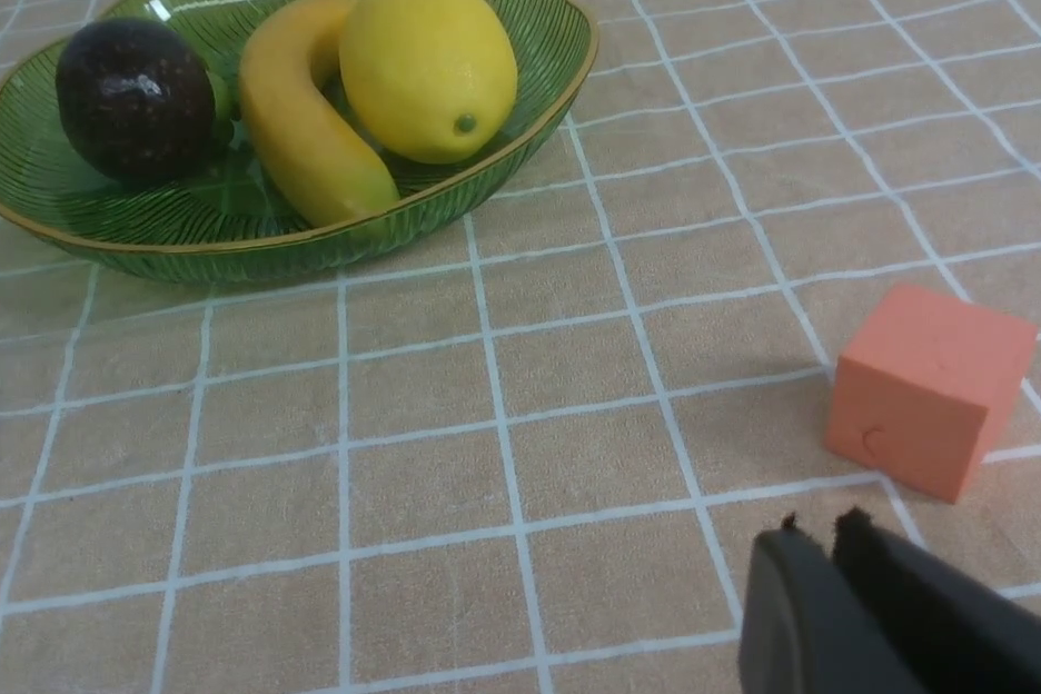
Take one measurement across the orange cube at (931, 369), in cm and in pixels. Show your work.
Physical size ≈ 4.8 cm
Endpoints: (889, 475), (959, 299)
Size in pixels = sqrt((959 - 889)^2 + (475 - 299)^2) = 189 px
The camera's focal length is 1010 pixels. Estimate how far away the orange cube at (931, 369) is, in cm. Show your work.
Depth = focal length * physical size / size in pixels = 1010 * 4.8 / 189 = 25.7 cm
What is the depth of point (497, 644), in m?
0.249
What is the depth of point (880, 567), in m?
0.098
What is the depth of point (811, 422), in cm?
28.3
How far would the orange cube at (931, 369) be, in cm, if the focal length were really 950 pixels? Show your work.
Depth = focal length * physical size / size in pixels = 950 * 4.8 / 189 = 24.1 cm
